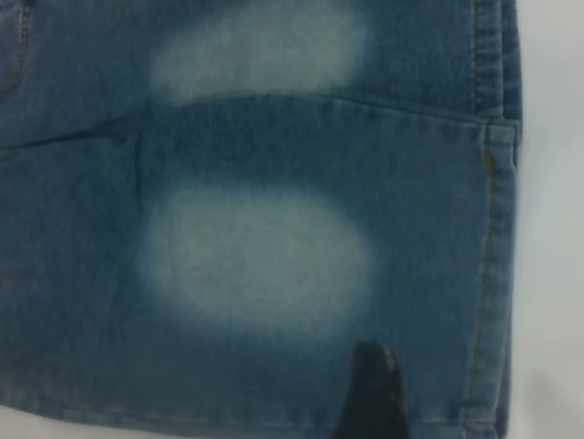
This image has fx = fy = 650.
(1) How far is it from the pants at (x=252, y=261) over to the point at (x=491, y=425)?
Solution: 171 millimeters
